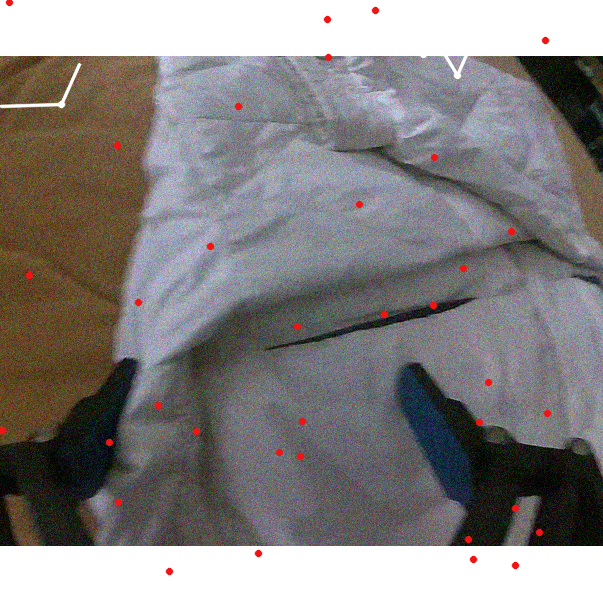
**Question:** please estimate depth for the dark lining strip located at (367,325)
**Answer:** Roughly 0.144m

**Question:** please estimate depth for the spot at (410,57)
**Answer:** Roughly 0.221m

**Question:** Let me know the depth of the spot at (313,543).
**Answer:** Roughly 0.102m

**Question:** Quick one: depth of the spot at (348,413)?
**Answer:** Roughly 0.125m

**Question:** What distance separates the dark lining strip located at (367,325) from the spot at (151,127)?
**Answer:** Roughly 0.148m

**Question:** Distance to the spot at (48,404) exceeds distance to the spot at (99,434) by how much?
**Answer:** Roughly 0.028m

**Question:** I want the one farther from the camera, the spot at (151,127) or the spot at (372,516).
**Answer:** The spot at (151,127)

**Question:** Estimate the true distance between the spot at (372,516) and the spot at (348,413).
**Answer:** Roughly 0.046m

